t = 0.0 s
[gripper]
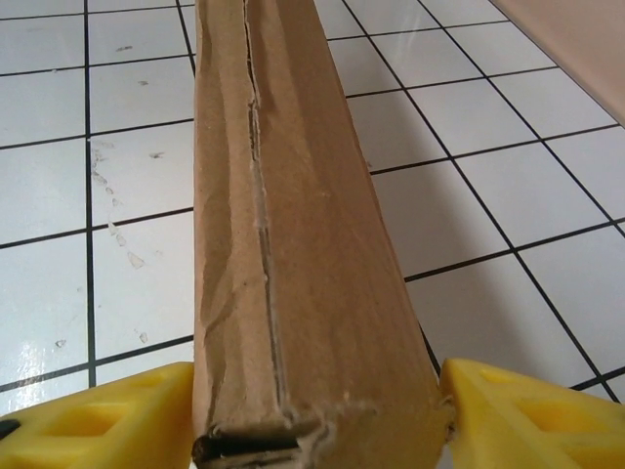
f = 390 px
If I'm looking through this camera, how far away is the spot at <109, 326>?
Looking through the camera, the spot at <109, 326> is about 23.8 cm away.
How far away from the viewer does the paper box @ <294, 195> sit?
Along the camera's viewing axis, the paper box @ <294, 195> is 10.5 cm out.
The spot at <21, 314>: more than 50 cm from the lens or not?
No
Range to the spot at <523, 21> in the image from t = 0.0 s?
The camera is separated from the spot at <523, 21> in the image from t = 0.0 s by 50.0 cm.
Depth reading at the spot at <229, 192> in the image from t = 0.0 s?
From the look of it, the spot at <229, 192> in the image from t = 0.0 s is 10.5 cm from the camera.
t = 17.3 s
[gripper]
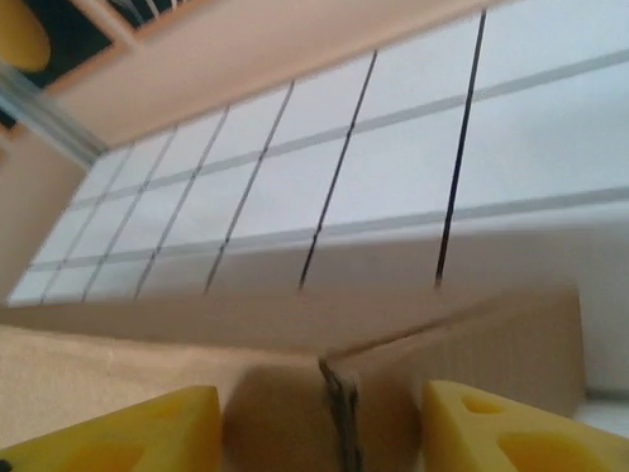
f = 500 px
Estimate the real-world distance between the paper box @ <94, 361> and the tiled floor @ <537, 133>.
The direct distance between the paper box @ <94, 361> and the tiled floor @ <537, 133> works out to 26.7 cm.
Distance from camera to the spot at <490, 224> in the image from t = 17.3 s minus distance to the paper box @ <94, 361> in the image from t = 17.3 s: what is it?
The distance from the camera to the spot at <490, 224> in the image from t = 17.3 s minus the distance to the paper box @ <94, 361> in the image from t = 17.3 s comes out to 15.1 cm.
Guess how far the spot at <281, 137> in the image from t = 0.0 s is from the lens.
Seen from the camera, the spot at <281, 137> in the image from t = 0.0 s lies at a depth of 11.7 cm.
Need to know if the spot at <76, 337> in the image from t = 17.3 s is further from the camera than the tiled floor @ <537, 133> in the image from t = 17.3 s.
No
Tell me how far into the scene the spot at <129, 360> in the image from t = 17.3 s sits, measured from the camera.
The distance from the camera to the spot at <129, 360> in the image from t = 17.3 s is 11.6 cm.
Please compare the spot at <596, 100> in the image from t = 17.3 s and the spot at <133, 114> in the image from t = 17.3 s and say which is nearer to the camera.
When the spot at <596, 100> in the image from t = 17.3 s and the spot at <133, 114> in the image from t = 17.3 s are compared by distance to the camera, the closer is the spot at <596, 100> in the image from t = 17.3 s.
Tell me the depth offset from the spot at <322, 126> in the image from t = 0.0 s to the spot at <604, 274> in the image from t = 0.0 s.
From the viewpoint, the spot at <604, 274> in the image from t = 0.0 s is farther than the spot at <322, 126> in the image from t = 0.0 s by approximately 16.1 cm.
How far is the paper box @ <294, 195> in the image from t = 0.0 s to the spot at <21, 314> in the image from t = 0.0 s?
The paper box @ <294, 195> in the image from t = 0.0 s and the spot at <21, 314> in the image from t = 0.0 s are 22.8 cm apart.
